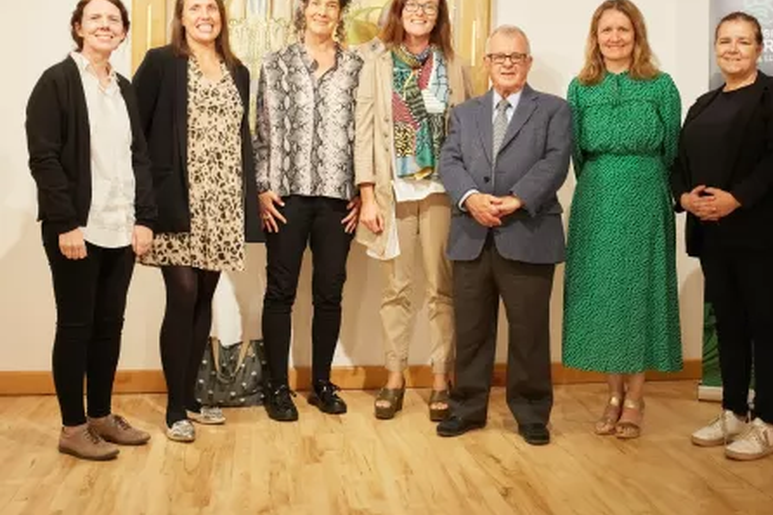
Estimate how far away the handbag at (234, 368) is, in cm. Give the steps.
Endpoints: (213, 337), (213, 407)
Real size ≈ 27.9 cm
Size in pixels = 407 - 337 = 70 px
Focal length ≈ 1020 px
Distance = focal length × real size / size in pixels = 1020 × 27.9 / 70 = 406.5 cm
